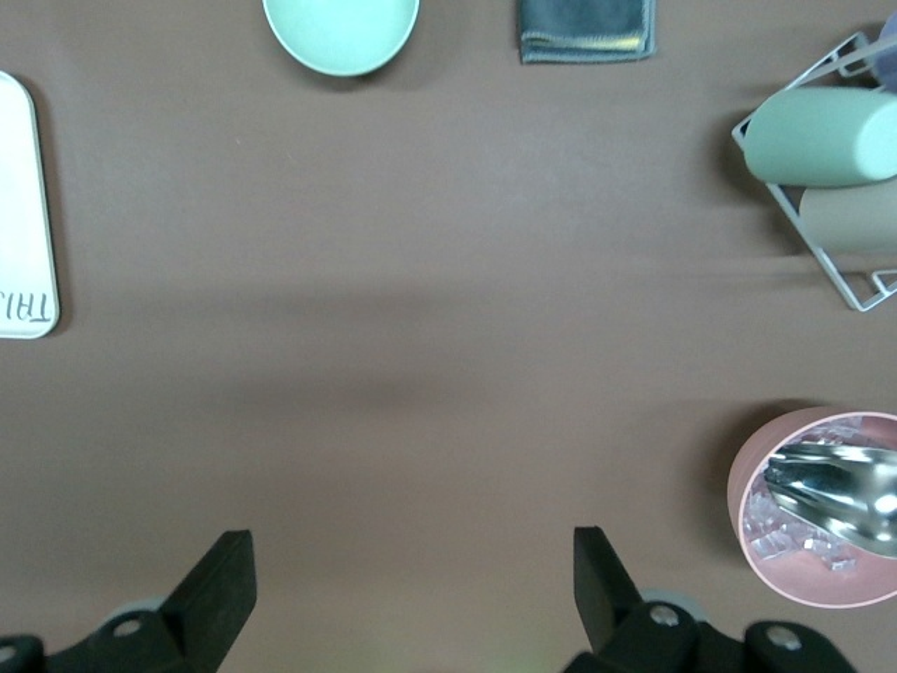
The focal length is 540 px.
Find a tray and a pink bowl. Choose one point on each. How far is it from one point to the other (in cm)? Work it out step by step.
Tray: at (30, 302), depth: about 57.3 cm
Pink bowl: at (795, 575), depth: about 53.8 cm
Difference in the image plane: about 84.1 cm
Depth difference = 57.3 - 53.8 = 3.5 cm
Total distance = sqrt(difference in the image plane^2 + depth difference^2) = sqrt(84.1^2 + 3.5^2) = 84.2 cm
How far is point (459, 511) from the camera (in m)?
0.605
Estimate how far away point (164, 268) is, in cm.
56.3
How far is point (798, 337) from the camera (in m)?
0.550
